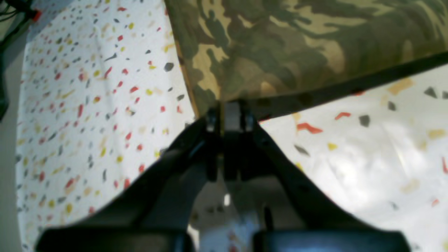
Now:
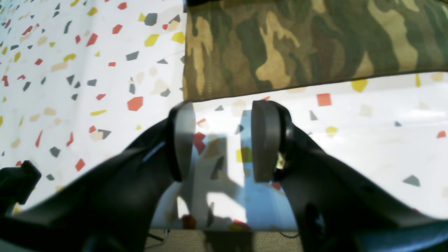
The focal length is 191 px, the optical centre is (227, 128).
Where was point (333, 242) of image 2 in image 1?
on the gripper
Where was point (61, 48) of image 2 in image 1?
[104, 196]
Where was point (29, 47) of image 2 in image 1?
[79, 199]
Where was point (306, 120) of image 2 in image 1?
hidden
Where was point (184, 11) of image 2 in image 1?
hidden
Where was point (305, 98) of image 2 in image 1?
hidden
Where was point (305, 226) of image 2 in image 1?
on the gripper
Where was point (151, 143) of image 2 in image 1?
on the gripper
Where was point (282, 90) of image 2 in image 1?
hidden
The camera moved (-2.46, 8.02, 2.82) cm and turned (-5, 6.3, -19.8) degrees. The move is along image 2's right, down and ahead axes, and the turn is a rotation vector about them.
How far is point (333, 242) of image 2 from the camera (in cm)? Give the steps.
Match in image 1: it moves with the camera, so can't triangulate
Depth: about 6.0 cm
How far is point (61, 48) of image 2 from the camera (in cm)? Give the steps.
Match in image 1: (104, 196)
Lens distortion: small
Without the rotation = (104, 196) rotated by (5, -6.3, 19.8) degrees = (60, 131)
Parallax in y = 131 - 48 = 83 px
Pixels from centre = 131 - 128 = 3 px
Depth = (focal length * move down - pixels from centre * move ahead) / parallax = (191 * 8.02 - 3 * 2.82) / 83 = (1531.82 - 8.46) / 83 = 1523.36 / 83 = 18.4 cm
